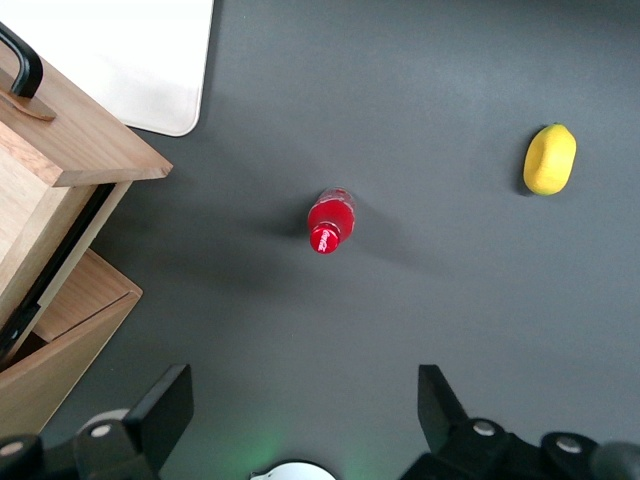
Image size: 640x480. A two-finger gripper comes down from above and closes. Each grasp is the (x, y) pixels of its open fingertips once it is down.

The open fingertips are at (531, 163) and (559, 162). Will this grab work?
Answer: No

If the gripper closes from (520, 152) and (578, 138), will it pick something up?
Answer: Yes

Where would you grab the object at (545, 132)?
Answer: [[517, 151], [575, 168]]

